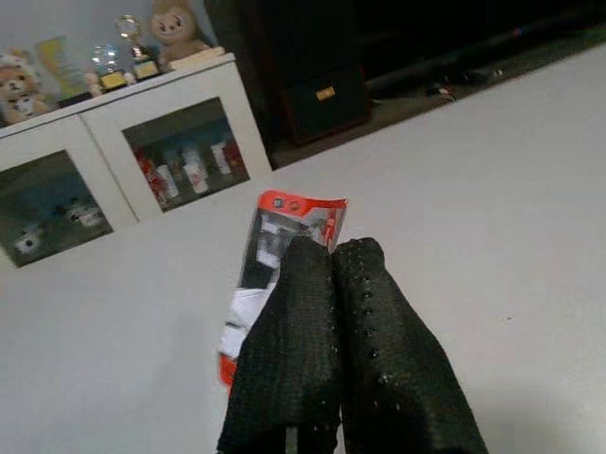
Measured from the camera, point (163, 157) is 96.7 cm away.
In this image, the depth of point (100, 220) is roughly 97.9 cm.
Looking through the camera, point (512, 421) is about 16.7 cm away.
